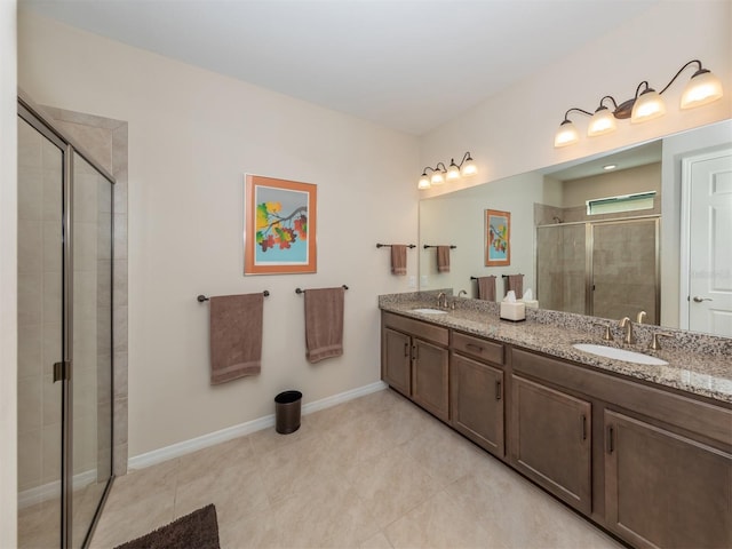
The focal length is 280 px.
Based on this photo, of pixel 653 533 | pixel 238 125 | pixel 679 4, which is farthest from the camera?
pixel 238 125

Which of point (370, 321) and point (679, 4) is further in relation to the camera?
point (370, 321)

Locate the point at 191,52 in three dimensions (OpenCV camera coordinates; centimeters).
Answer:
(-114, -146, 186)

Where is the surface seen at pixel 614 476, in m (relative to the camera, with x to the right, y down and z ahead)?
(1.13, 0.92, 1.29)

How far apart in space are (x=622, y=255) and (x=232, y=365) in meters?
2.71

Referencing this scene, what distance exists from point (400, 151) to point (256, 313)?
7.08 ft

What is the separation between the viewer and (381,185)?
2.86m

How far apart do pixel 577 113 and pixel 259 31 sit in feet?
6.75

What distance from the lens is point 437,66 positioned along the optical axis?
2006 millimetres

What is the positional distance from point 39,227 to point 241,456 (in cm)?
174

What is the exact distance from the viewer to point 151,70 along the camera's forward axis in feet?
6.09

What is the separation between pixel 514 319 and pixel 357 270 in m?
1.39

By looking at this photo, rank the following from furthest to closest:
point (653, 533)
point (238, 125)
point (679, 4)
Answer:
point (238, 125) > point (679, 4) > point (653, 533)

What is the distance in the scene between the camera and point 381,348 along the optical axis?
2938mm

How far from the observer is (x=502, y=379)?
178 centimetres

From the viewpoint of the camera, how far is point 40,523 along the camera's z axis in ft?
3.60

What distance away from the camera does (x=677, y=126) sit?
147 cm

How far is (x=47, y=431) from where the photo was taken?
1186mm

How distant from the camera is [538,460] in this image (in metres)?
1.60

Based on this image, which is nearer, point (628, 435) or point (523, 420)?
point (628, 435)

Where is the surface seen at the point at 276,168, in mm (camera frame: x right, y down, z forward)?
(-726, -855, 2297)

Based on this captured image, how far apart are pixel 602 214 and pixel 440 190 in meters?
1.37
